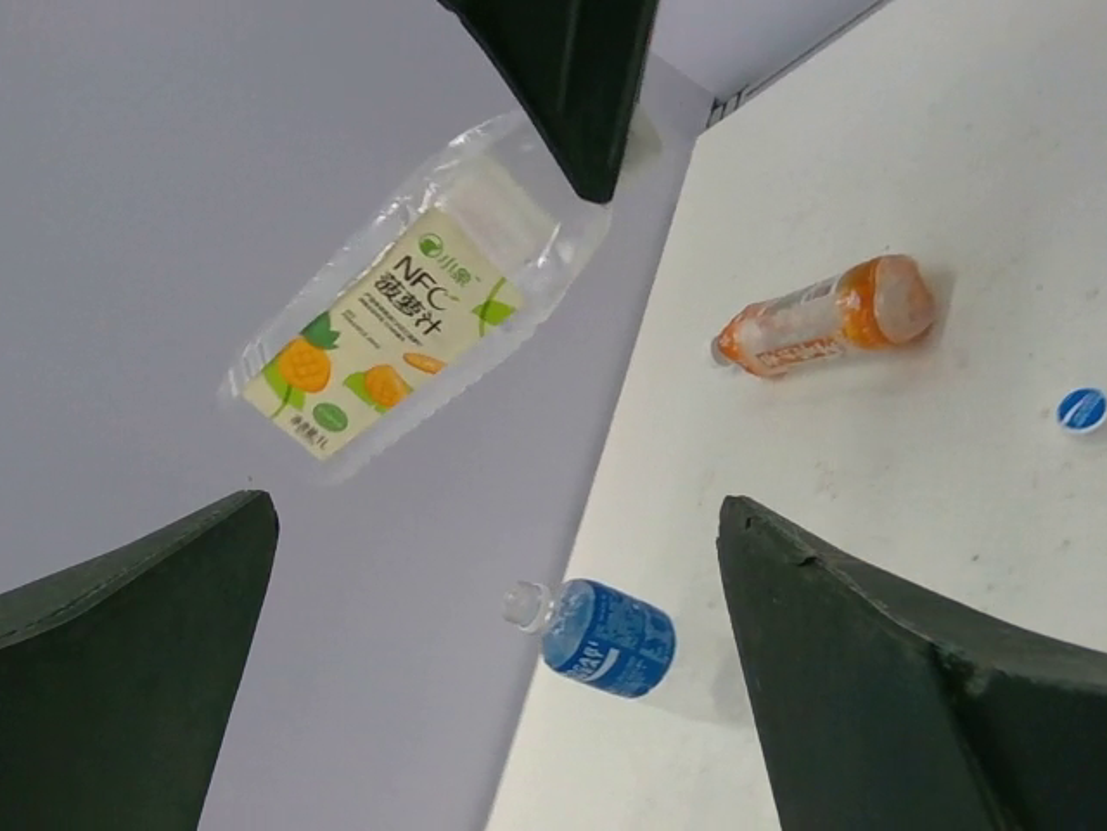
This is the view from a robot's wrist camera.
Which of the blue-labelled bottle near (607,636) or the orange bottle near (867,310) sits with a smaller gap to the image's upper border?
1: the blue-labelled bottle
2: the orange bottle

2

Would the orange bottle near (867,310) be in the half of this photo touching the neighbouring image if the neighbour went on the right?
1: no
2: yes

2

If the orange bottle near (867,310) is dragged toward the blue-labelled bottle near (607,636), which side of the orange bottle near (867,310) leads, left or right?
1: right
2: left

2

Suppose the blue bottle cap near (1087,402) gets carried past the blue-labelled bottle near (607,636) to its far side. Would it go left or right across the image?
1: left
2: right

1

Of the left or right border of the picture, which does the blue bottle cap near (1087,402) sit nearer to?
1: right
2: left

1

